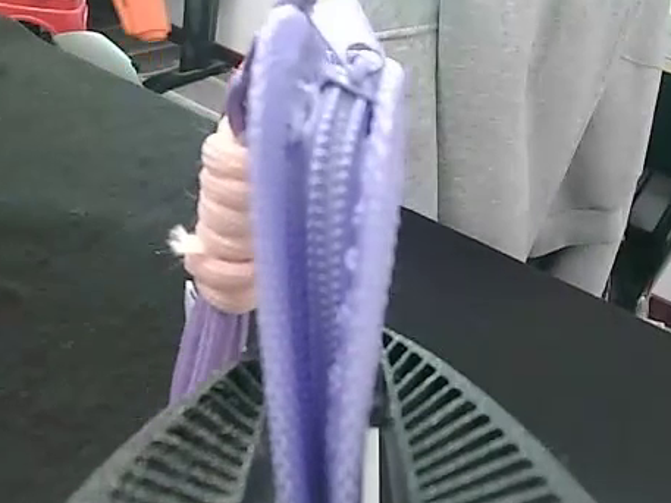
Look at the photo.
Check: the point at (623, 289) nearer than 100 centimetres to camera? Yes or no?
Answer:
no
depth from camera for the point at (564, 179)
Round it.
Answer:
The depth is 68 centimetres.
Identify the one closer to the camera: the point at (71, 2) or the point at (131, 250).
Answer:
The nearer one is the point at (131, 250).
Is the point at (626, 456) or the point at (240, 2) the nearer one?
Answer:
The nearer one is the point at (626, 456).
